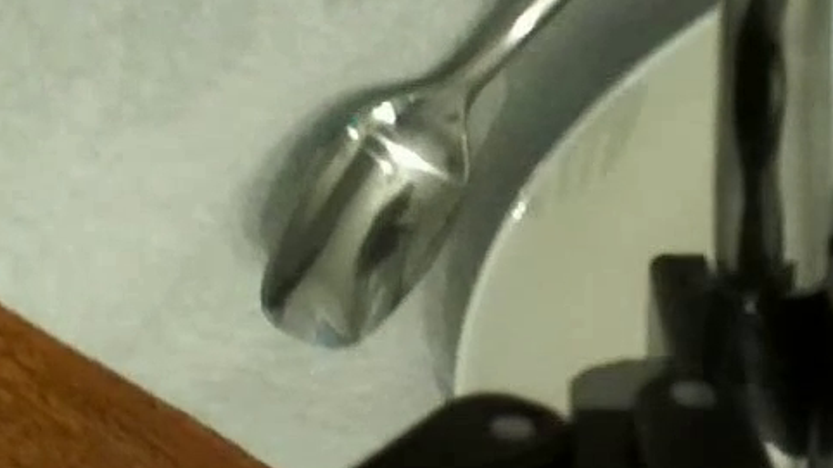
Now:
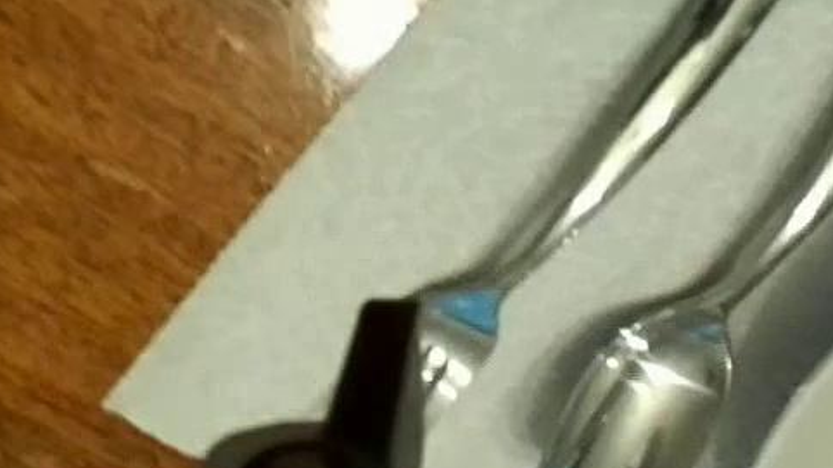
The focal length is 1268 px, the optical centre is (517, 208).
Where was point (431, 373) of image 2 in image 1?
[161, 152]
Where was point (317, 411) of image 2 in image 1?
[24, 185]
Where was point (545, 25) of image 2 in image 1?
out of view
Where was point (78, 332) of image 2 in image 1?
out of view
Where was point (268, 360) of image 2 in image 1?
out of view
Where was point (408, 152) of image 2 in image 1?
out of view
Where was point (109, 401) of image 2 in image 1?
out of view
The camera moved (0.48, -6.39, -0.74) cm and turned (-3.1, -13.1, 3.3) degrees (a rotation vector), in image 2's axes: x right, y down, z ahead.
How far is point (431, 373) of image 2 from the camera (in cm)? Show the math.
In image 1: (161, 152)
Lens distortion: small
With the camera's turn undone = (161, 152) rotated by (3.1, 13.1, -3.3) degrees = (455, 98)
Shift in y = 98 − 373 = -275 px
Pixels from centre = 98 − 208 = -110 px
Depth = (focal length × move down − pixels from centre × move ahead) ÷ shift = (1268 × (-6.39) − (-110) × (-0.74)) ÷ (-275) = (-8102.52 − 81.4) ÷ (-275) = -8183.92 ÷ (-275) = 29.8 cm
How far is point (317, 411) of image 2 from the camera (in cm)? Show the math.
In image 1: (24, 185)
Lens distortion: small
With the camera's turn undone = (24, 185) rotated by (3.1, 13.1, -3.3) degrees = (332, 138)
Shift in y = 138 − 411 = -273 px
Pixels from centre = 138 − 208 = -70 px
Depth = (focal length × move down − pixels from centre × move ahead) ÷ shift = (1268 × (-6.39) − (-70) × (-0.74)) ÷ (-273) = (-8102.52 − 51.8) ÷ (-273) = -8154.32 ÷ (-273) = 29.9 cm
